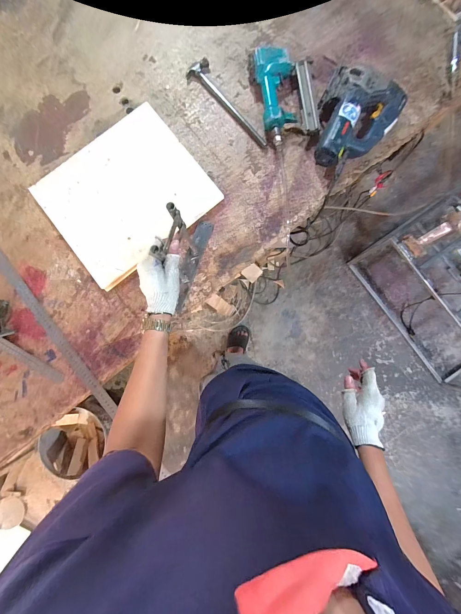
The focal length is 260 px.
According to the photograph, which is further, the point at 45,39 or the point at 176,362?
the point at 176,362

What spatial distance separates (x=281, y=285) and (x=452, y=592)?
1531mm

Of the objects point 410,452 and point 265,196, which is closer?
point 265,196

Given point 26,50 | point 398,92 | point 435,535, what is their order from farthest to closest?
1. point 435,535
2. point 26,50
3. point 398,92

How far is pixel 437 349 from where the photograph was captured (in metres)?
1.291

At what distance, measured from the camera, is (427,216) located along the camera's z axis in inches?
52.65

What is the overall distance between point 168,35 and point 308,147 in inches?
19.11

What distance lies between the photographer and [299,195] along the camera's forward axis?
0.673 metres

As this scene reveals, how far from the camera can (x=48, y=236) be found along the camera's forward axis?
67.8 centimetres

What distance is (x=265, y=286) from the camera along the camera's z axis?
1363 millimetres

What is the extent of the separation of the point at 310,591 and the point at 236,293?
4.149 feet

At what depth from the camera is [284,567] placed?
15.6 centimetres

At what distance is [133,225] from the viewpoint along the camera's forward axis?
659 mm

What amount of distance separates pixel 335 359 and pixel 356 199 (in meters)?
0.788

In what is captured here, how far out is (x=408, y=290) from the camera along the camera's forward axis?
4.273 feet

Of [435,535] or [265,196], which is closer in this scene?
[265,196]

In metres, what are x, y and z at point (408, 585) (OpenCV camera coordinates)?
(0.138, 0.216, 0.203)

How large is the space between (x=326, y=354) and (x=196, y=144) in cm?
109.8

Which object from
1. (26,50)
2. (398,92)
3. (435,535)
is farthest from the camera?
(435,535)

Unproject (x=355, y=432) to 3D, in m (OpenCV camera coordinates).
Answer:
(0.245, 0.247, 0.515)

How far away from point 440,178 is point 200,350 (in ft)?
5.233

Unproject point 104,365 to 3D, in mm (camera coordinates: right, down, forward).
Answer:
(-316, 148, 659)

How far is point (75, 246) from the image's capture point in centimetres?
65.4
